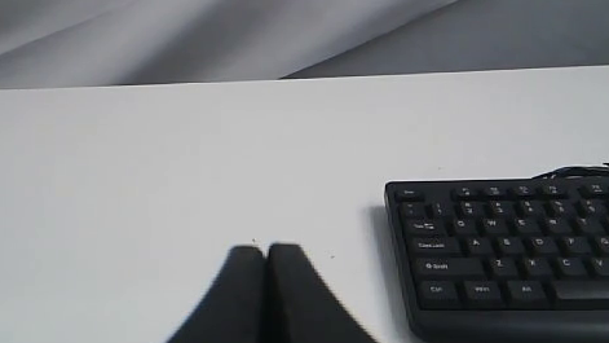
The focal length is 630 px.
Right now, the keyboard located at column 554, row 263 is 31 centimeters from the gripper tips.
